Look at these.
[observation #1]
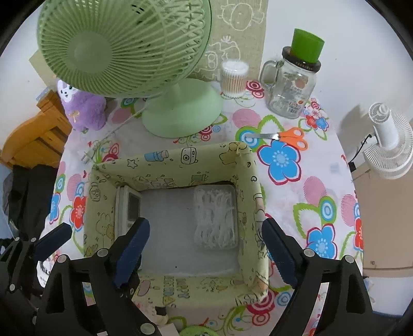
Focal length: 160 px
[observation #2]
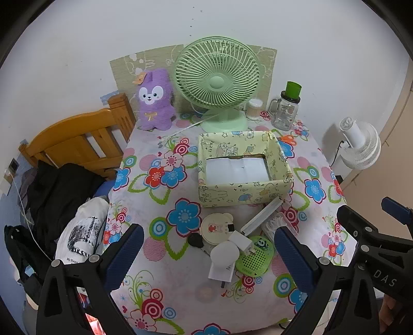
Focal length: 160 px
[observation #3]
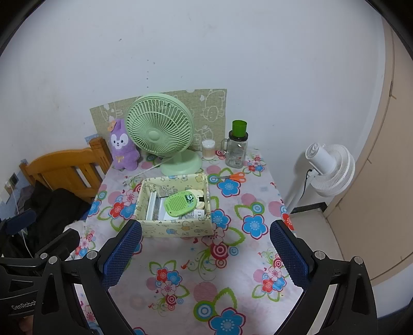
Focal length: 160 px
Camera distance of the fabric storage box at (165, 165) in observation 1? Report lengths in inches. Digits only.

7

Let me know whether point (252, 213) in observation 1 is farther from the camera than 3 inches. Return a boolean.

True

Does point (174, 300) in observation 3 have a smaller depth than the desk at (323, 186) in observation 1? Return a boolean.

False

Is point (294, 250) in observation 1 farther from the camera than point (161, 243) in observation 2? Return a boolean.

False

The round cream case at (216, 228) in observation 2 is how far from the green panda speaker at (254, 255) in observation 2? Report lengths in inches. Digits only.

4

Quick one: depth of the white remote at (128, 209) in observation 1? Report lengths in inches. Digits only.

8

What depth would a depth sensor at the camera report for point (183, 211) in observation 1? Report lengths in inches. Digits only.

9

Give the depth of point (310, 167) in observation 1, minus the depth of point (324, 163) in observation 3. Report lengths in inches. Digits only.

-14

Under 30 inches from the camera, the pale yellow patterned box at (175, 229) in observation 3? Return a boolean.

True

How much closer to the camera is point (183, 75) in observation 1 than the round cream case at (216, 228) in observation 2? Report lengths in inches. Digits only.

7

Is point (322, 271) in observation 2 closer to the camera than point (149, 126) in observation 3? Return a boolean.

True

